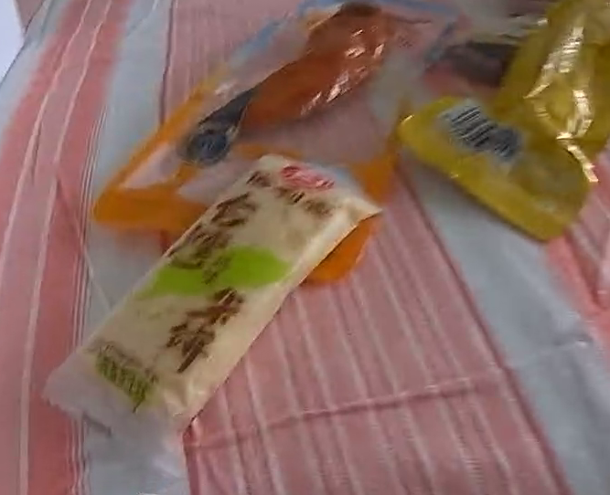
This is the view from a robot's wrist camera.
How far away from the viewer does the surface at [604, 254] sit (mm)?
156 millimetres
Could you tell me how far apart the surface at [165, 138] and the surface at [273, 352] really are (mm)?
102 millimetres
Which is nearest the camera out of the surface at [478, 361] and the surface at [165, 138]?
the surface at [478, 361]
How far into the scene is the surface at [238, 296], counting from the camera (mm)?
135 millimetres
